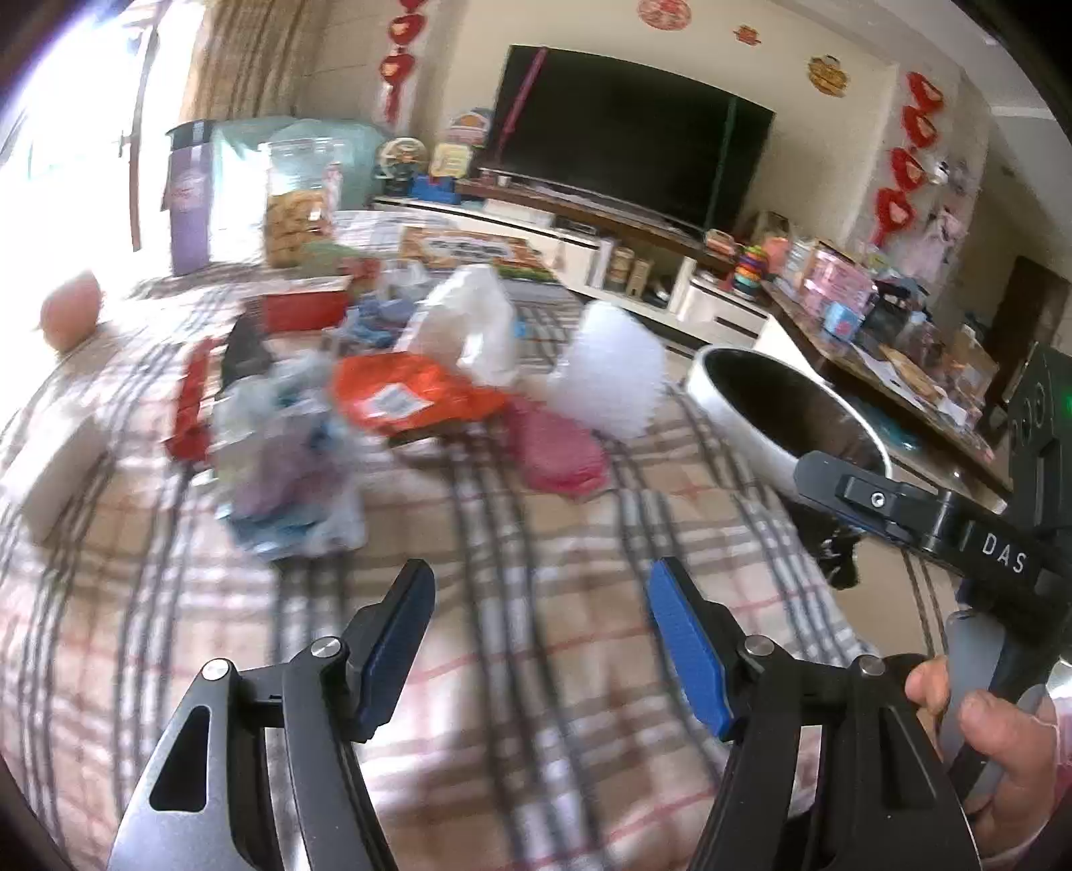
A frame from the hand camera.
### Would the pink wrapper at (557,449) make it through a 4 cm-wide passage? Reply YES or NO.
NO.

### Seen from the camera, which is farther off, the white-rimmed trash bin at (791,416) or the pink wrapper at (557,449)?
The white-rimmed trash bin.

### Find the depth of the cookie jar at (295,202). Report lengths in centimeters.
30.6 cm.

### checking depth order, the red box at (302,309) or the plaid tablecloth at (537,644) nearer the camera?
The plaid tablecloth.

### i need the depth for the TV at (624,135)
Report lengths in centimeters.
127.5 cm.

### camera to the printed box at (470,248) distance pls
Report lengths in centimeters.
40.8 cm.

